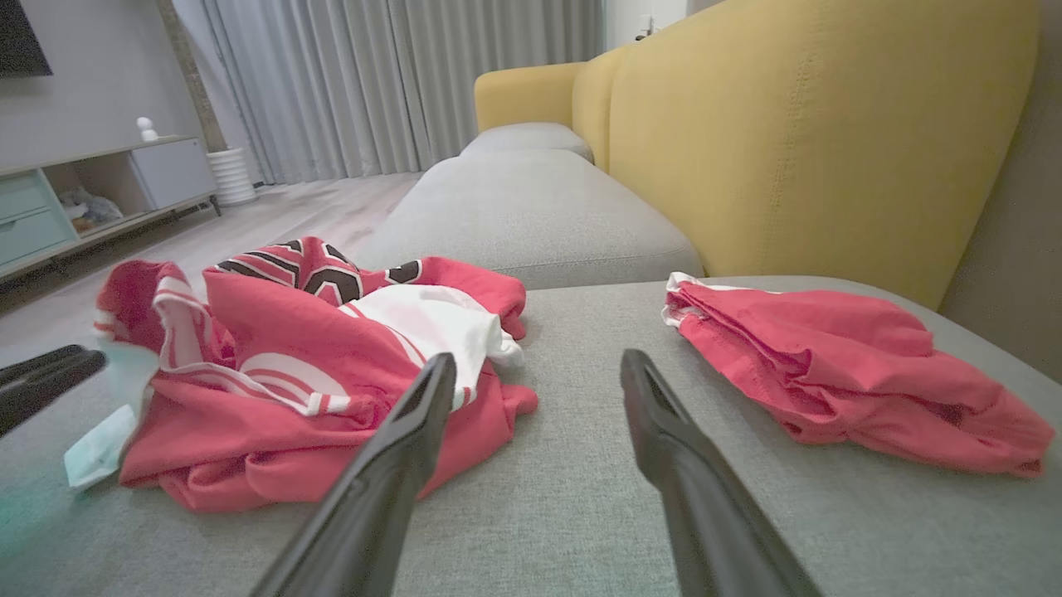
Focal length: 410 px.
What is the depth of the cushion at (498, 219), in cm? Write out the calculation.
Real span ≈ 50.5 cm
Edge pixels: (384, 222), (662, 216)
Span in the image = √((662 − 384)² + (222 − 216)²) = 278 px
Depth = focal length × real span / span in the image = 410 × 50.5 / 278 = 74.5 cm
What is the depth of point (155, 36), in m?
2.468
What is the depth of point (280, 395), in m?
0.193
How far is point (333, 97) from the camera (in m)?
3.212
